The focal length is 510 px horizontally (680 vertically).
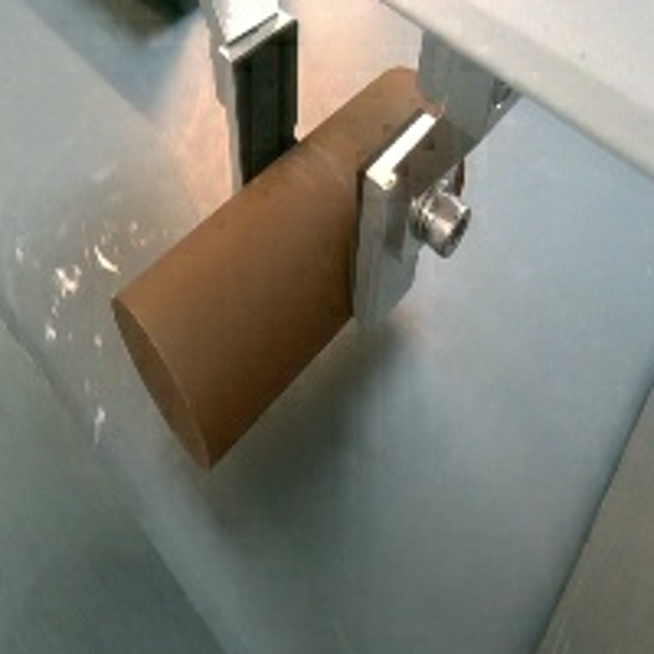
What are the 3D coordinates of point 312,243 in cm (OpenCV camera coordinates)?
(-0.4, -1.5, 12.6)

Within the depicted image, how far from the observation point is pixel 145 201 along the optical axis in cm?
20.9

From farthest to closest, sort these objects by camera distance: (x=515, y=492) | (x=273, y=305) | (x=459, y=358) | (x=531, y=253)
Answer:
(x=531, y=253)
(x=459, y=358)
(x=515, y=492)
(x=273, y=305)

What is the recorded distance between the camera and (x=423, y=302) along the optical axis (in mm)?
197

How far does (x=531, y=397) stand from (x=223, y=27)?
0.14m

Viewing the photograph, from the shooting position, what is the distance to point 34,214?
0.662 ft

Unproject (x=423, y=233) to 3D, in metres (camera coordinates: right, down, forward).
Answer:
(0.022, -0.016, 0.118)

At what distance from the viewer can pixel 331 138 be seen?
5.44 inches

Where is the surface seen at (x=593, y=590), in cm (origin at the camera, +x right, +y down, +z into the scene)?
(7.2, 5.4, 14.2)

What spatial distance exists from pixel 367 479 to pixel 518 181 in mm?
128

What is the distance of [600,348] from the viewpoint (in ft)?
0.64

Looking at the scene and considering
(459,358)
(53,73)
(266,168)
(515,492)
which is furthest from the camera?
(53,73)

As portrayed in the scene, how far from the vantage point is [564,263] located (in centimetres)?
21.1

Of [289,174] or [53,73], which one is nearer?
[289,174]

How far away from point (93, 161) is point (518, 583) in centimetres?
20.4

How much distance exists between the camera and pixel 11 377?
0.15 metres

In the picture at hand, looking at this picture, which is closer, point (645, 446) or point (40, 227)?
point (645, 446)

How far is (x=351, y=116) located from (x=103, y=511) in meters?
0.11

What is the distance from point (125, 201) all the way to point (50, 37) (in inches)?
4.01

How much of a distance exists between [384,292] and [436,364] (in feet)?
0.21

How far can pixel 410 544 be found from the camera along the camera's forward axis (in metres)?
0.16

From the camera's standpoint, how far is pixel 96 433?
0.16m
